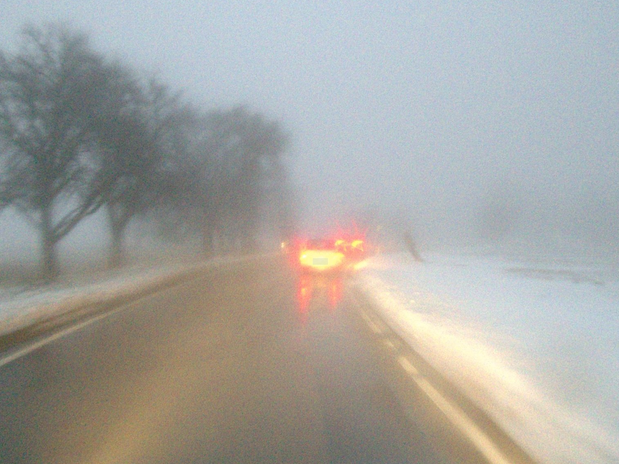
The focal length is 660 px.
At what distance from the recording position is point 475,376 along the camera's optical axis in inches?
296

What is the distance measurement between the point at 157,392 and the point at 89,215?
18906 mm

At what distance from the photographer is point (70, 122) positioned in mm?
20182

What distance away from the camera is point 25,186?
1975cm

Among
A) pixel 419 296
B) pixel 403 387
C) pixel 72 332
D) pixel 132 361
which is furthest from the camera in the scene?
pixel 419 296

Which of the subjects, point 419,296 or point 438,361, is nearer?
point 438,361

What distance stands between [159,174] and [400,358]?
50.0 ft

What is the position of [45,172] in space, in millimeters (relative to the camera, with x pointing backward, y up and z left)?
(-19018, 1670, 7685)

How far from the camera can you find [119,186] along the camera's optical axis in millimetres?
20741

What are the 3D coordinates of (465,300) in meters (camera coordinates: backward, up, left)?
(-16.30, -1.59, -3.81)

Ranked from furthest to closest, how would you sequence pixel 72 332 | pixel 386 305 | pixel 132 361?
pixel 386 305, pixel 72 332, pixel 132 361

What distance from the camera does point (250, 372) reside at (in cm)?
721

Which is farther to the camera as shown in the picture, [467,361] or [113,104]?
[113,104]

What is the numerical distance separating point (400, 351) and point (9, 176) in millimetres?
15803

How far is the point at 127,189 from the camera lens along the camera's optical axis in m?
20.8

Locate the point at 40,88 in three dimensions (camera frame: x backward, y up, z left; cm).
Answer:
(-1971, 414, 813)

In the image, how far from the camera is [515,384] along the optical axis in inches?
272

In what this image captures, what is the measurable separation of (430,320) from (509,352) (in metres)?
2.90

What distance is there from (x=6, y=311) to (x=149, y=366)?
552 centimetres

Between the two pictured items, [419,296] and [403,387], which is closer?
[403,387]

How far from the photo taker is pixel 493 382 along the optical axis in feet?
23.4

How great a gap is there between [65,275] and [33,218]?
2287 mm

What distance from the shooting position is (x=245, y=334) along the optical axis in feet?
32.5
